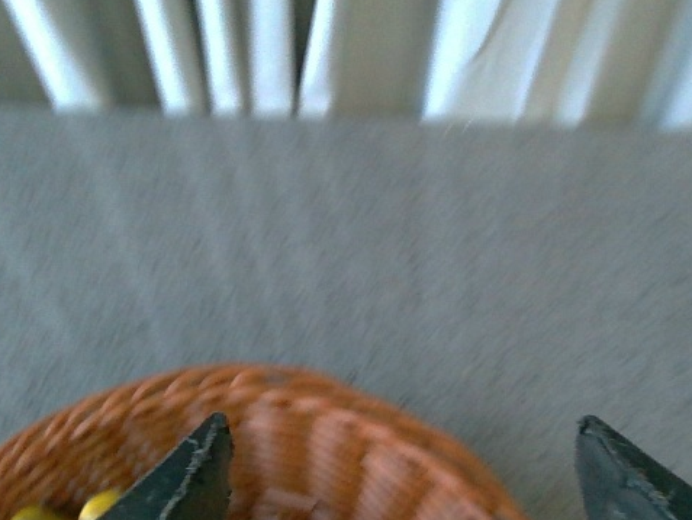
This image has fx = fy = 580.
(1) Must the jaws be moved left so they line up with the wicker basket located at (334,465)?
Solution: yes
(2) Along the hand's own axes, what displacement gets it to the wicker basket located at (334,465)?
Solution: 1.5 cm left, then 9.7 cm down, then 8.6 cm forward
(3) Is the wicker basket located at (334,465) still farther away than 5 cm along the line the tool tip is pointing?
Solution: yes
